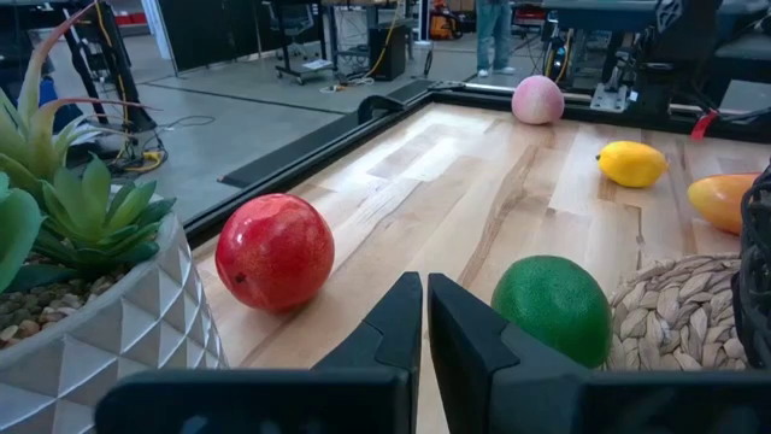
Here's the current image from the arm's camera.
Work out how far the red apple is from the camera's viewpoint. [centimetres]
25.0 cm.
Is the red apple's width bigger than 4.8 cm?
Yes.
